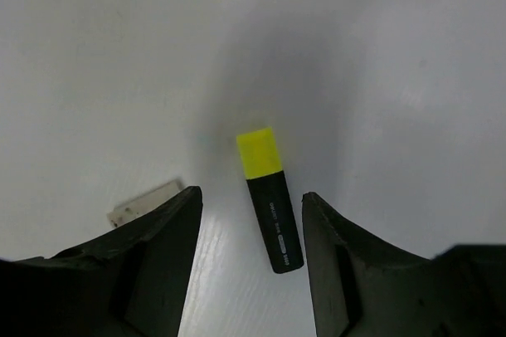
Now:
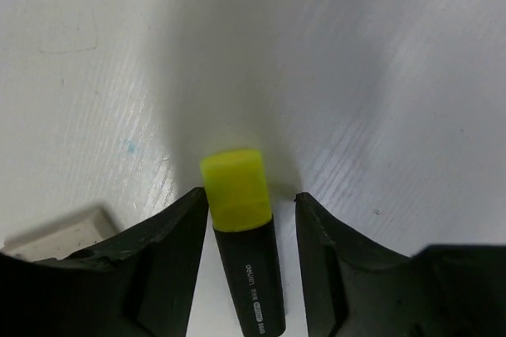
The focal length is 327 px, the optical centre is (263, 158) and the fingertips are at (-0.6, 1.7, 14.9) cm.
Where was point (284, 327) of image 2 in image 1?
[303, 261]
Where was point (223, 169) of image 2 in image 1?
[249, 141]
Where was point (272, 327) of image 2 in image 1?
[294, 259]
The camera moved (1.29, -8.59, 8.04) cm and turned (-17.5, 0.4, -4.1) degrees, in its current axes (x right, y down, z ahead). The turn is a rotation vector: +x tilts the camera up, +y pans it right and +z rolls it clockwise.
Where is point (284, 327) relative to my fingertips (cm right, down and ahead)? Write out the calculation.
Same point in image 1: (303, 261)
Lens distortion: small
With the camera's turn undone = (303, 261) rotated by (17.5, -0.4, 4.1) degrees = (295, 160)
Disparity in y = 160 − 327 = -167 px
Pixels from centre = 160 − 158 = 2 px
Depth = (focal length × move down − pixels from centre × move ahead) / disparity = (327 × (-8.59) − 2 × 8.04) / (-167) = (-2808.93 − 16.08) / (-167) = -2825.01 / (-167) = 16.9 cm
Right of the camera = (x − centre x) × depth / focal length = (284 − 263) × 16.9 / 327 = 1.1 cm
Down from the camera = (y − centre y) × depth / focal length = (327 − 158) × 16.9 / 327 = 8.7 cm
Offset = (right, down, depth) − fingertips = (1.1, 8.7, 16.9) − (-0.6, 1.7, 14.9) = (1.7, 7.0, 2.0) cm
Between the fingers? no
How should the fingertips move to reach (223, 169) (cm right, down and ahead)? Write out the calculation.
Same point in image 1: (249, 141)
Lens distortion: small
With the camera's turn undone = (249, 141) rotated by (17.5, -0.4, 4.1) degrees = (251, 35)
Disparity in y = 35 − 169 = -134 px
Pixels from centre = 35 − 158 = -123 px
Depth = (focal length × move down − pixels from centre × move ahead) / disparity = (327 × (-8.59) − (-123) × 8.04) / (-134) = (-2808.93 − (-988.92)) / (-134) = -1820.01 / (-134) = 13.6 cm
Right of the camera = (x − centre x) × depth / focal length = (223 − 263) × 13.6 / 327 = -1.7 cm
Down from the camera = (y − centre y) × depth / focal length = (169 − 158) × 13.6 / 327 = 0.5 cm
Offset = (right, down, depth) − fingertips = (-1.7, 0.5, 13.6) − (-0.6, 1.7, 14.9) = (-1.1, -1.2, -1.3) cm
Between the fingers? no
